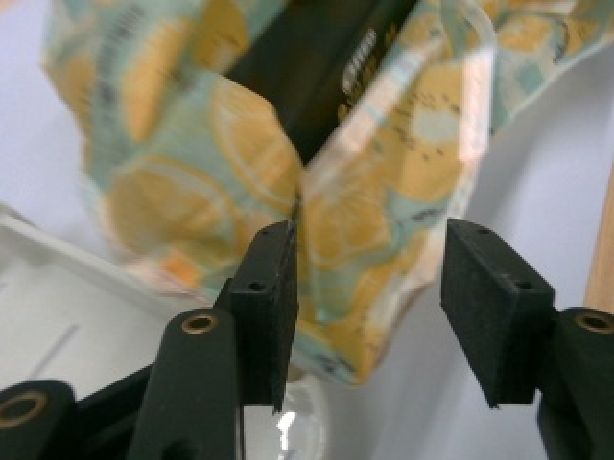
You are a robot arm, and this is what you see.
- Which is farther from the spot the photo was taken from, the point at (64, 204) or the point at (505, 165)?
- The point at (64, 204)
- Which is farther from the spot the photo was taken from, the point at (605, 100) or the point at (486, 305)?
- The point at (605, 100)
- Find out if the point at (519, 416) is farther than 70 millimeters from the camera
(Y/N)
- Y
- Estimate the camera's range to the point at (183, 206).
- About 147 millimeters
